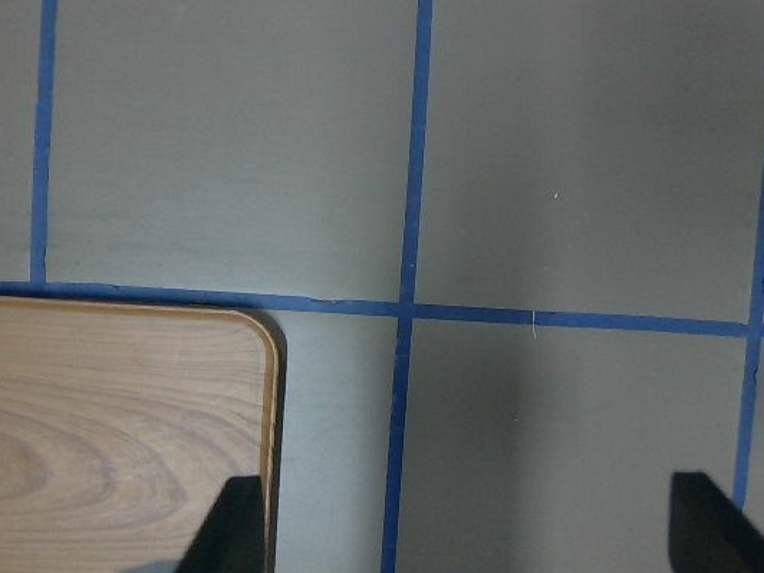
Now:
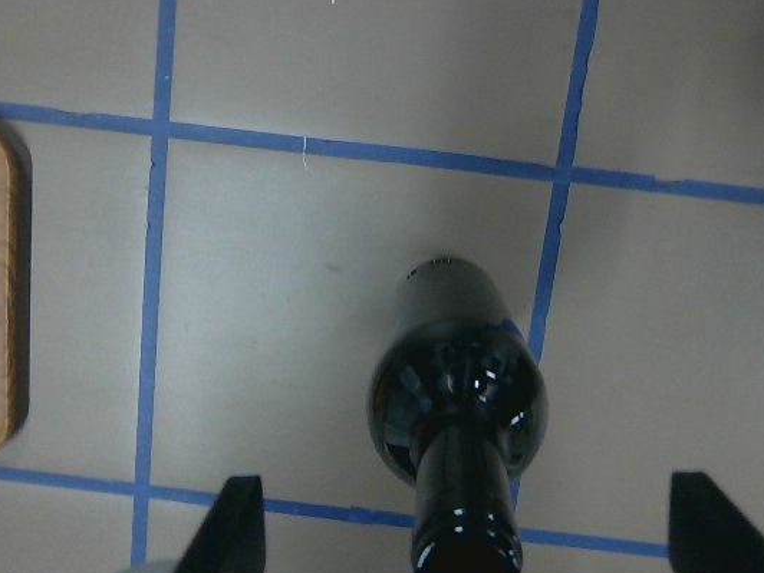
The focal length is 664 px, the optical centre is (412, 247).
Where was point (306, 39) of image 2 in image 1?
[533, 228]
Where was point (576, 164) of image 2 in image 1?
out of view
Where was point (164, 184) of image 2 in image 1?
[408, 359]
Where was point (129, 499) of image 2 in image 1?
out of view
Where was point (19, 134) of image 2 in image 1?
[276, 322]
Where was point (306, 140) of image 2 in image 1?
[534, 313]
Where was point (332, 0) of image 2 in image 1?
[554, 195]
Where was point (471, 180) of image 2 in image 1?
[678, 339]
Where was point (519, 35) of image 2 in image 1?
[710, 217]
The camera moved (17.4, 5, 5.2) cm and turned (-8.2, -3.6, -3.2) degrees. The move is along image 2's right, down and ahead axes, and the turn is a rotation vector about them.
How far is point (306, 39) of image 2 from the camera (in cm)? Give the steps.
Same point in image 1: (533, 228)
Lens distortion: small
Without the rotation = (533, 228) rotated by (8.2, 3.6, 3.2) degrees = (582, 139)
Disparity in x = 582 − 306 = 276 px
Pixels from centre = 582 − 412 = 170 px
Depth = (focal length × move right − pixels from centre × move ahead) / disparity = (664 × 17.4 − 170 × 5.2) / 276 = (11553.6 − 884) / 276 = 10669.6 / 276 = 38.7 cm
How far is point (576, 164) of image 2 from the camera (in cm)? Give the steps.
Same point in image 1: out of view, so can't triangulate
Depth by eye ≈ 39.5 cm
